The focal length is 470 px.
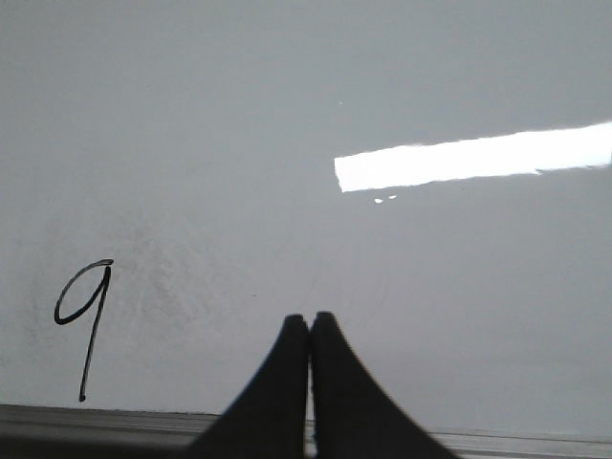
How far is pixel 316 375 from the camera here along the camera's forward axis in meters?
0.088

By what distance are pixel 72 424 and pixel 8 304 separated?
113mm

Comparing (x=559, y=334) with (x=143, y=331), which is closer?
(x=559, y=334)

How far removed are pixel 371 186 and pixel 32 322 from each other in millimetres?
262

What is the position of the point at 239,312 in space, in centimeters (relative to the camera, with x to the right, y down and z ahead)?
(-4.5, 6.0, 30.2)

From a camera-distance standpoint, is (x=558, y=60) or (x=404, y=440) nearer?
(x=404, y=440)

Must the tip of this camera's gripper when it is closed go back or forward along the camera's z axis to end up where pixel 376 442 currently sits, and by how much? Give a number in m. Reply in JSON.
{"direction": "back", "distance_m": 0.052}

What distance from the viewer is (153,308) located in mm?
321

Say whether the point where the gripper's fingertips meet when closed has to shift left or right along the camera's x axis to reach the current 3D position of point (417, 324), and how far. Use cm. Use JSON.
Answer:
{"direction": "right", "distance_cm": 6.1}

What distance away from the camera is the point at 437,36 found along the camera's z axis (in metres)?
0.330

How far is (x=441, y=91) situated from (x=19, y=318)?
0.342 meters

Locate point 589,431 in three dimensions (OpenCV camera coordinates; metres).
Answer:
(0.137, 0.104, 0.231)

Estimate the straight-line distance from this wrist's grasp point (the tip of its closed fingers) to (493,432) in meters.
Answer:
0.172

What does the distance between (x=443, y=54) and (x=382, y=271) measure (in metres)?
0.157

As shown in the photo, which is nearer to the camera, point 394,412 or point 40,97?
point 394,412

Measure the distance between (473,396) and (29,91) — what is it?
437 mm

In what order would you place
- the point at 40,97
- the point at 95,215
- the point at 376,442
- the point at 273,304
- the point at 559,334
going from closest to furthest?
the point at 376,442 < the point at 559,334 < the point at 273,304 < the point at 95,215 < the point at 40,97

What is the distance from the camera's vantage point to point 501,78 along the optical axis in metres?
0.309

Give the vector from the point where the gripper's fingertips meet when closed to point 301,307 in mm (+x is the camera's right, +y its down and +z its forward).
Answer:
(-6, 23, 175)

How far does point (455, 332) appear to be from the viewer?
0.263 metres

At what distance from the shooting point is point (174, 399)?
0.963 feet

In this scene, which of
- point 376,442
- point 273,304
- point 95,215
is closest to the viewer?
point 376,442

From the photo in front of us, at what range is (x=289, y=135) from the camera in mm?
338

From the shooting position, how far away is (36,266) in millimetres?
360

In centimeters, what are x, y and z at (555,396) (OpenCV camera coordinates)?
(12.5, 9.0, 24.1)

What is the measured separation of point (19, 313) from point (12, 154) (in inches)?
5.71

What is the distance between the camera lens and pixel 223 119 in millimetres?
358
